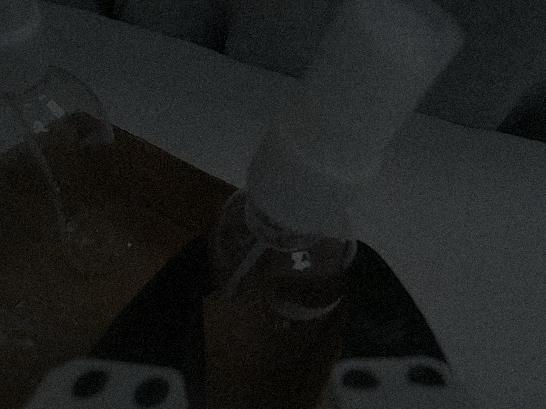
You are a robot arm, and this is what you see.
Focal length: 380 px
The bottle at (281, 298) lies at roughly 115 millimetres from the camera.
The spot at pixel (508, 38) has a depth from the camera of 234 millimetres.
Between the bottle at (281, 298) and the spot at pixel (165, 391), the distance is 50 millimetres.
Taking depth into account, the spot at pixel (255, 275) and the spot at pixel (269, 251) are 11 millimetres apart.
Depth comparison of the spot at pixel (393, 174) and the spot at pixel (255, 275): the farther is the spot at pixel (393, 174).
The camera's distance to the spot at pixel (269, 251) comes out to 104 millimetres.
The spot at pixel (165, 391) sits 70 millimetres from the camera.
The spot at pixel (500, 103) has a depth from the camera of 251 millimetres.
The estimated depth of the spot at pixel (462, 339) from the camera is 170 millimetres.
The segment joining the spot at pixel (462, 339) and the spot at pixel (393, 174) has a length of 87 millimetres.
